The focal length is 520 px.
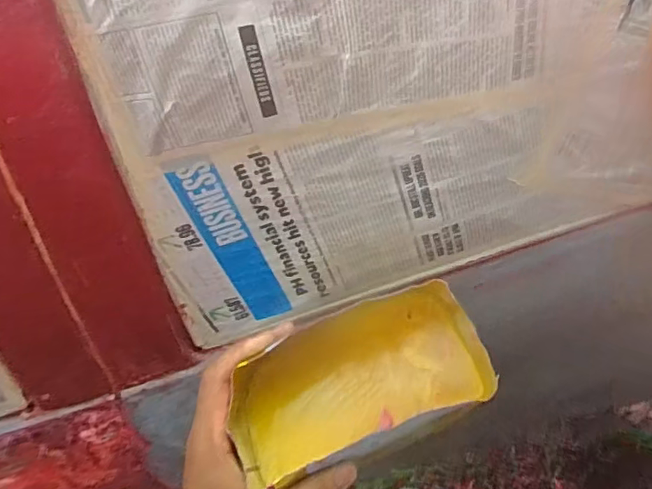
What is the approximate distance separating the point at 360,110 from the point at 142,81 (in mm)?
160

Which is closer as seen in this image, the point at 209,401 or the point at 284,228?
the point at 209,401

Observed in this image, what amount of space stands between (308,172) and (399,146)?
0.080 m

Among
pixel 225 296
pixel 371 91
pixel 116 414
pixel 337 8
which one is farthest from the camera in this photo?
pixel 116 414

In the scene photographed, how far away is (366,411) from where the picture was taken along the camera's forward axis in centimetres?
41.7

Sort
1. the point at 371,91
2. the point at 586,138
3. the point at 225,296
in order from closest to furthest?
the point at 371,91
the point at 586,138
the point at 225,296

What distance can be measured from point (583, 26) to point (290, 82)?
0.780 ft

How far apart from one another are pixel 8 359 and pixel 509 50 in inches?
20.68

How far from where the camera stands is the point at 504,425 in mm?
1429

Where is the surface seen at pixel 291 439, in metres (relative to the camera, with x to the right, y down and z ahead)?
(-0.022, 0.142, 0.422)

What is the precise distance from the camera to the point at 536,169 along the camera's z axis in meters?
0.462

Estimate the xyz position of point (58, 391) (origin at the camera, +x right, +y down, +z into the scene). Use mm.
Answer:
(-258, 139, 584)

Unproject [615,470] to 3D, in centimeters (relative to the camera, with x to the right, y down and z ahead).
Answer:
(72.3, 55.7, 130.6)

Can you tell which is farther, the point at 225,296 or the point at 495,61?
the point at 225,296

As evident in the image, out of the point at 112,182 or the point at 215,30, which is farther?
the point at 112,182

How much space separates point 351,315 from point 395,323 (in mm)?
38

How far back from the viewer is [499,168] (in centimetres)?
45.7

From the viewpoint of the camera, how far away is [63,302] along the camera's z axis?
1.646 ft

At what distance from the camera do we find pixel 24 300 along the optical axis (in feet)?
1.628

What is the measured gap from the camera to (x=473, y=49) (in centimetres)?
38.3

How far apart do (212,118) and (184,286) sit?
0.576 feet

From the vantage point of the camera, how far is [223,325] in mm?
550

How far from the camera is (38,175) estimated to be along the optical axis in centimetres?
41.7
